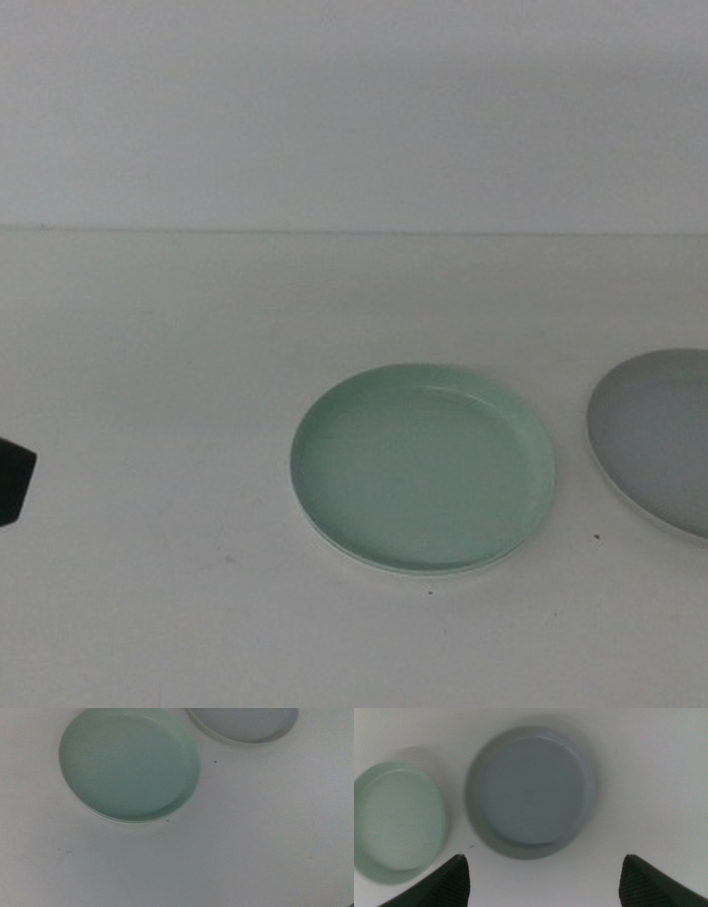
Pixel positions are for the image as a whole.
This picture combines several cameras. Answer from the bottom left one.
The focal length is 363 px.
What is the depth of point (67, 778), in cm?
45.3
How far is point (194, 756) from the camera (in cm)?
50.0
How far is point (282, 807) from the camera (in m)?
0.498
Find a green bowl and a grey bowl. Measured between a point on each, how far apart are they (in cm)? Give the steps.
Green bowl: pixel (128, 762), depth ≈ 48.6 cm
Grey bowl: pixel (245, 720), depth ≈ 54.5 cm
Offset in the image plane ≈ 18.7 cm
Depth offset = 54.5 - 48.6 = 5.9 cm
Total distance = √(offset in the image plane² + depth offset²) = √(18.7² + 5.9²) = 19.6 cm
